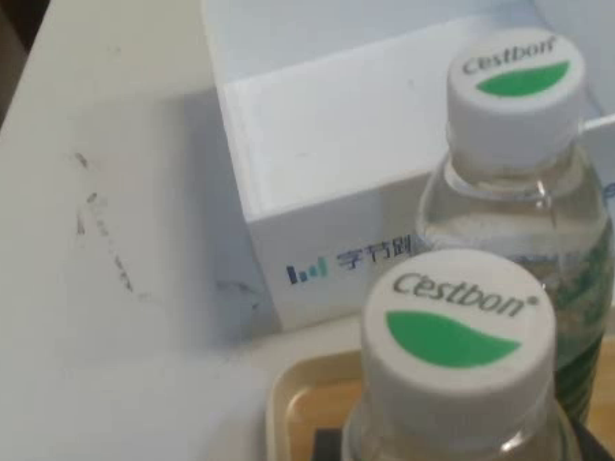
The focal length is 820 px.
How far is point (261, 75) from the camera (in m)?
0.508
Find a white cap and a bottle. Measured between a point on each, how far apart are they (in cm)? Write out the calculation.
White cap: at (516, 85), depth: about 18.6 cm
Bottle: at (516, 190), depth: about 20.1 cm
Gap in the image plane: about 2.1 cm
Depth gap = 20.1 - 18.6 = 1.5 cm
Distance = sqrt(gap in the image plane^2 + depth gap^2) = sqrt(2.1^2 + 1.5^2) = 2.6 cm
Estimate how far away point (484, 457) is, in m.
0.144
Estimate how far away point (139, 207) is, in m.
0.463
